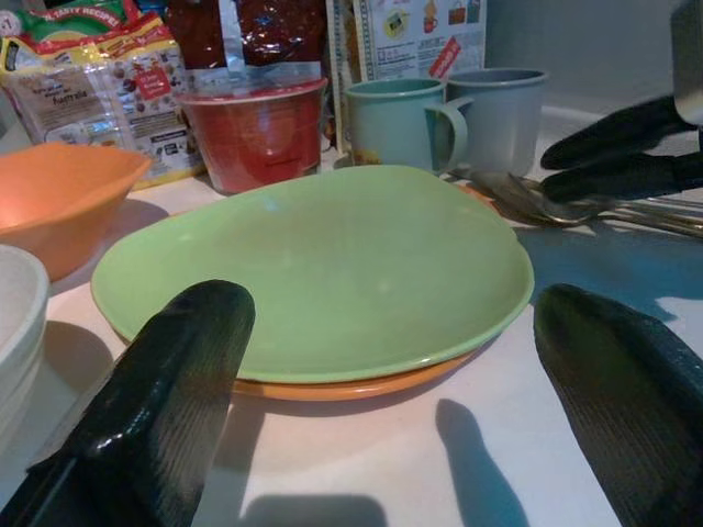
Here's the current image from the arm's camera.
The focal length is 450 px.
The surface at (180, 338) and the orange plate at pixel (330, 385) sit about 8.1 centimeters from each other.
Looking through the camera, the orange plate at pixel (330, 385) is about 14.4 centimeters away.
The estimated depth of the surface at (164, 506) from the camera is 6.2 centimeters.
In camera coordinates, the surface at (227, 138) has a depth of 35.9 centimeters.
In this image, the depth of the surface at (304, 138) is roughly 37.9 centimeters.
Measured in 3D, the distance from the surface at (148, 134) to the surface at (227, 138) is 10.2 centimeters.
Looking through the camera, the surface at (148, 134) is about 40.9 centimeters away.
